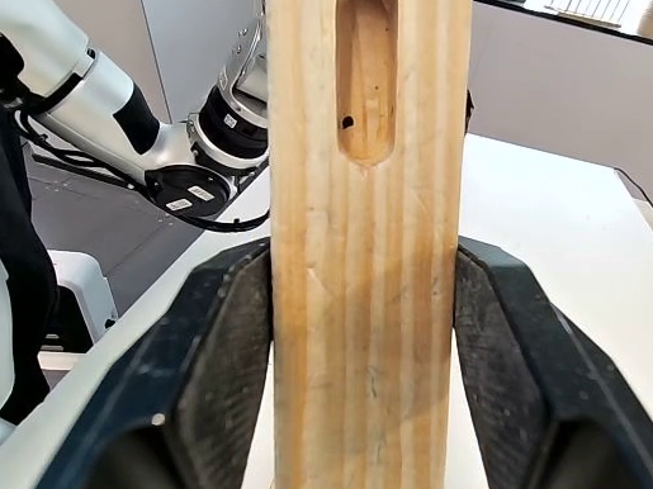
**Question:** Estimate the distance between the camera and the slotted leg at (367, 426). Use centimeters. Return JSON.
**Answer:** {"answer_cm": 8.8}

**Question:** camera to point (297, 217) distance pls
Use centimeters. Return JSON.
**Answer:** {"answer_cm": 8.1}

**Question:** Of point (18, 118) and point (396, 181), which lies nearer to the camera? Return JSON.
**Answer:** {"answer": "point (396, 181)"}

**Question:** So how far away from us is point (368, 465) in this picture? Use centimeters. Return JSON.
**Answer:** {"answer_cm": 9.0}

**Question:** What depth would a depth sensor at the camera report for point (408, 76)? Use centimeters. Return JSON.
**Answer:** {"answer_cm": 7.7}

